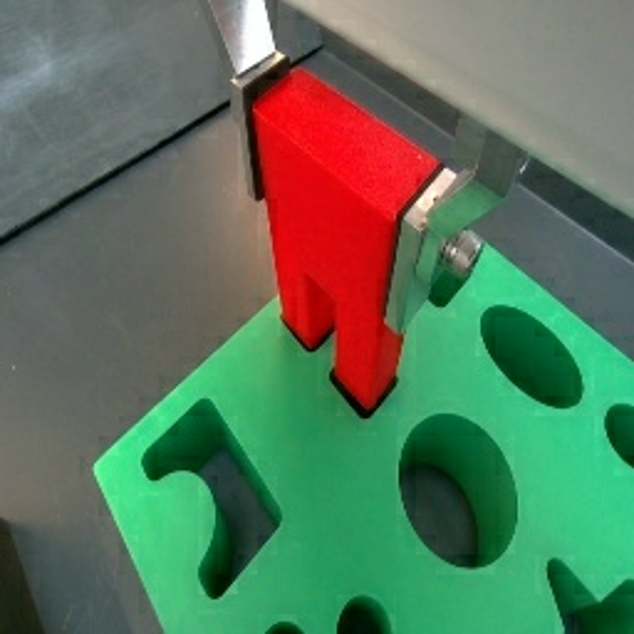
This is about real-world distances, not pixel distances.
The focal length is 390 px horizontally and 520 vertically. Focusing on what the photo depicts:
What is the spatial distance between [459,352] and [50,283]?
0.968ft

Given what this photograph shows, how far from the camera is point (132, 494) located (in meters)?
0.173

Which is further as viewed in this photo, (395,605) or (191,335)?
(191,335)

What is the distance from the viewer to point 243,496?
22.0 cm

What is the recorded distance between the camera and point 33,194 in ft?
1.067

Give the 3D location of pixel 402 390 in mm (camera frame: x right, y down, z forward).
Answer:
(47, 28, 196)

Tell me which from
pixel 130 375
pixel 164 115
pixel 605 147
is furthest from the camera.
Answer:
pixel 164 115

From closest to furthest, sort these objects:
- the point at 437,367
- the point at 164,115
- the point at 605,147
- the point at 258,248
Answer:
the point at 605,147, the point at 437,367, the point at 258,248, the point at 164,115

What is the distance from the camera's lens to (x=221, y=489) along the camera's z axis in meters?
0.222

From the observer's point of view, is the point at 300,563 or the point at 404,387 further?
the point at 404,387

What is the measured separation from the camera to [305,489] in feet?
0.570

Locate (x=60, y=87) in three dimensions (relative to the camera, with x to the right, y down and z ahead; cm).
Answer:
(-21.5, -14.8, 33.0)

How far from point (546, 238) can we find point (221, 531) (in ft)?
0.977

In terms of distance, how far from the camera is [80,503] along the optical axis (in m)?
0.219

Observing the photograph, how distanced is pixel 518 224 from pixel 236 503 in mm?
278

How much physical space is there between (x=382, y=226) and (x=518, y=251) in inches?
9.73

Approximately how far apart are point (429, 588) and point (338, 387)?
0.254 feet

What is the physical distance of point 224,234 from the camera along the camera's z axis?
12.54 inches

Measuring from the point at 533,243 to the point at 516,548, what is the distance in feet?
0.701

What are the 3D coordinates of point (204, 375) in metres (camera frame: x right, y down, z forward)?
(-0.055, 0.023, 0.201)

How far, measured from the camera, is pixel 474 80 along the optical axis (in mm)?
69

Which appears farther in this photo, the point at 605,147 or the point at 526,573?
the point at 526,573

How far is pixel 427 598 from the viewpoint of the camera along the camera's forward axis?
0.504ft
